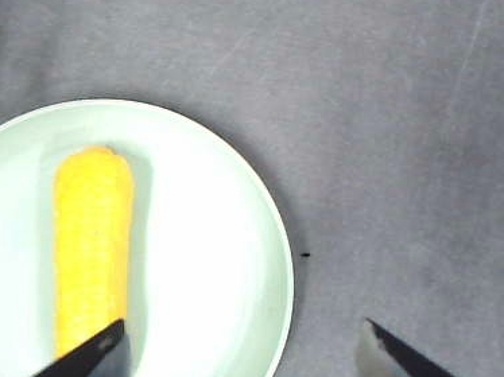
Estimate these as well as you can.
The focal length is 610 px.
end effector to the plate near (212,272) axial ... 18.7 cm.
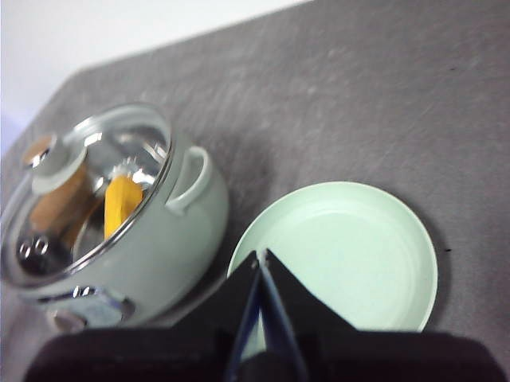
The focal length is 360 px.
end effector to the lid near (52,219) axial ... 29.1 cm.
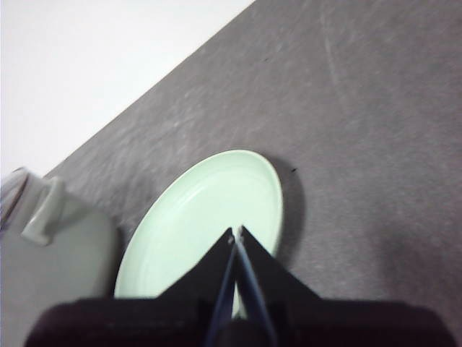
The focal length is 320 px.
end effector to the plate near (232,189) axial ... 19.3 cm.
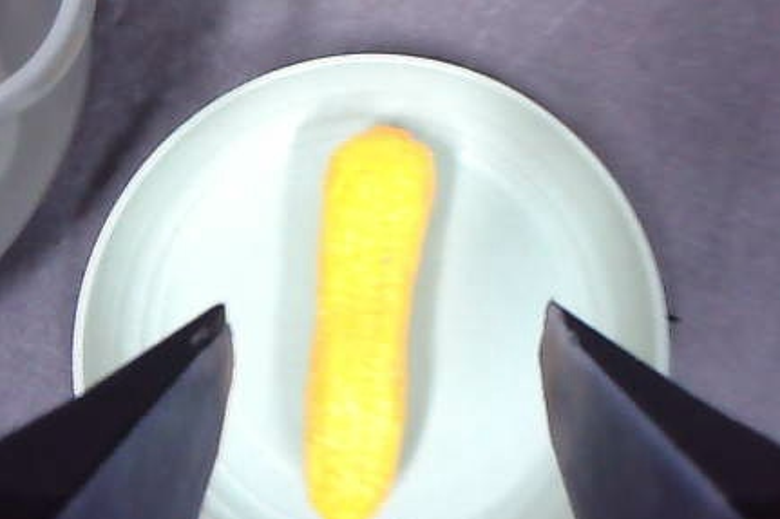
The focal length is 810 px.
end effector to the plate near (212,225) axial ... 16.0 cm.
